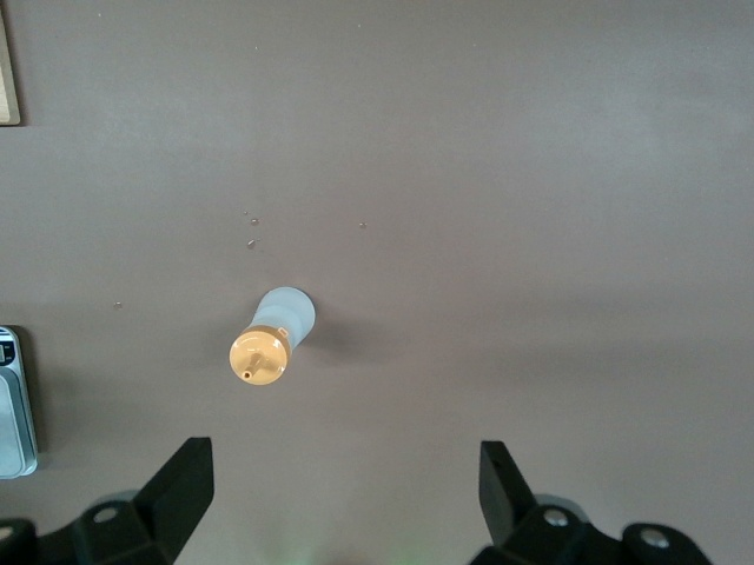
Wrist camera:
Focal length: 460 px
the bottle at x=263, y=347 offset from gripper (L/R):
left 9.3 centimeters
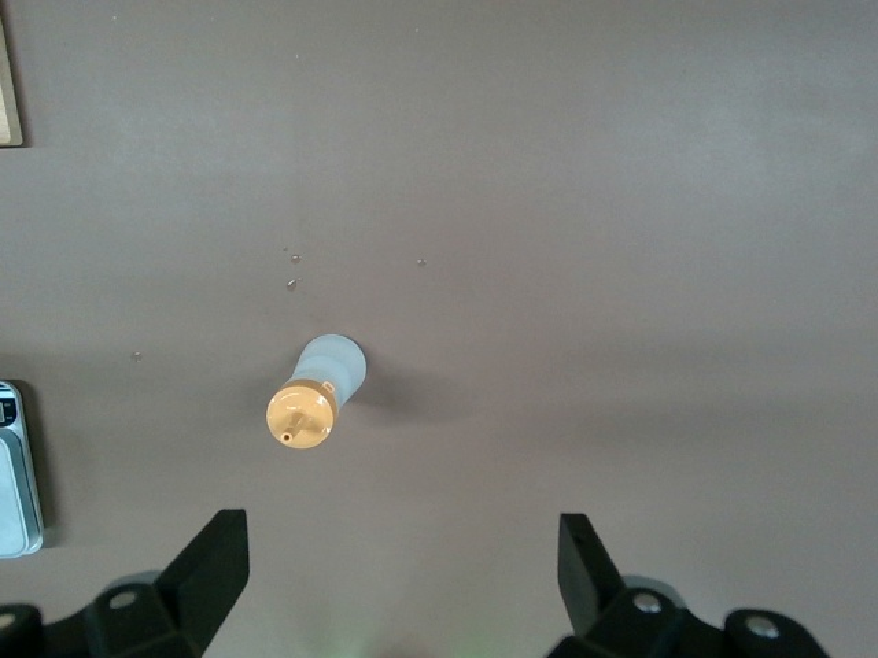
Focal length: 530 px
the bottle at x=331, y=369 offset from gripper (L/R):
left 8.6 centimeters
